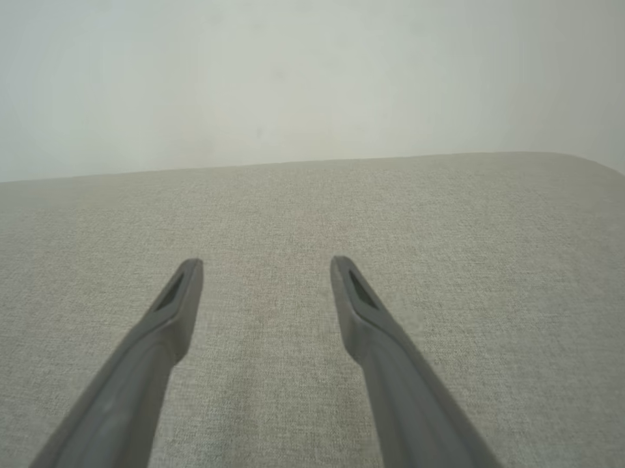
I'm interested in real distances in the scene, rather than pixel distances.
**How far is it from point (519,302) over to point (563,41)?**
around 45.1 cm

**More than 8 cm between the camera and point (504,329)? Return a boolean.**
true

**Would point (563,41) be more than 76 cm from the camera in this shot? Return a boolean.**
false

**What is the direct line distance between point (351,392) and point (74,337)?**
around 16.0 cm

